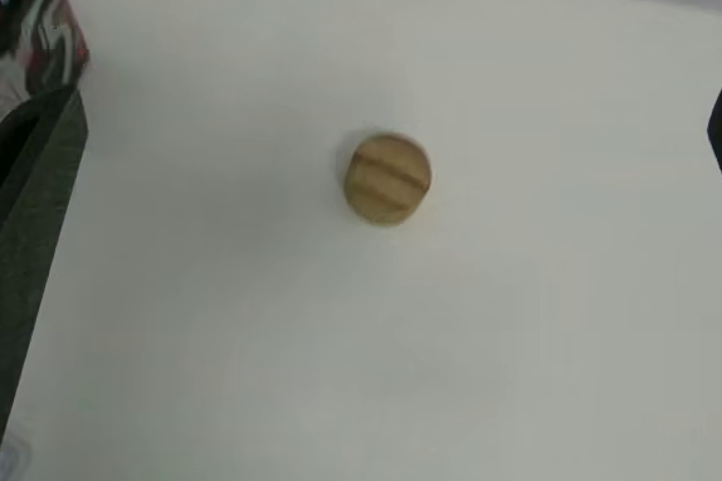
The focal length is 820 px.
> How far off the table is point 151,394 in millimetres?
0 millimetres.
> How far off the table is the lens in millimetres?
317 millimetres.
